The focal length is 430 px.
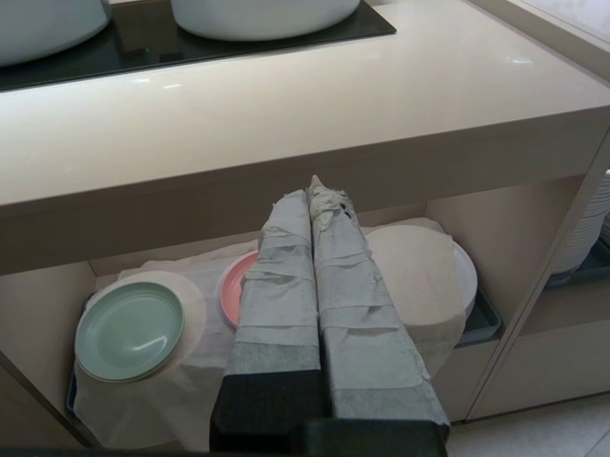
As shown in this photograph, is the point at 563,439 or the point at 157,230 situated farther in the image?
the point at 563,439

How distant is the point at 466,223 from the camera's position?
34.02 inches

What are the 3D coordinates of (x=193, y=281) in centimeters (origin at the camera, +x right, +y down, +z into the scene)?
(-21.9, 10.3, 83.4)

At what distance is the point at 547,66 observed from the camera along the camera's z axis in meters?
0.53

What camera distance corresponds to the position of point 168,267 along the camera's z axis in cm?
88.4

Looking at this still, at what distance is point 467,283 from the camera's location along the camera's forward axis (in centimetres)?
80.6

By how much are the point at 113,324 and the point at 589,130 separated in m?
0.75

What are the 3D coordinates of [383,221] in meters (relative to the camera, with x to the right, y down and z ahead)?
(0.171, -0.016, 0.963)

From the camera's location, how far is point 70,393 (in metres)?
0.69

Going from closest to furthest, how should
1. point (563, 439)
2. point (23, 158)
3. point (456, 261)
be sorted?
point (23, 158) < point (456, 261) < point (563, 439)

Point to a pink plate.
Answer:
[235, 291]

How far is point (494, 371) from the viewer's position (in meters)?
0.89

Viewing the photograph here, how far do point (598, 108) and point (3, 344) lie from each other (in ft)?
2.50

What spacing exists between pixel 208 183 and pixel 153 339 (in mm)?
422

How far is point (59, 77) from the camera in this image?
0.58m

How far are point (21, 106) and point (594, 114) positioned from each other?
2.190 ft

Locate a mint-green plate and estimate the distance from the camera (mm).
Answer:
[130, 331], 738 mm

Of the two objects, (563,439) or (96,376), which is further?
(563,439)

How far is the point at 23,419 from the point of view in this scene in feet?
2.05
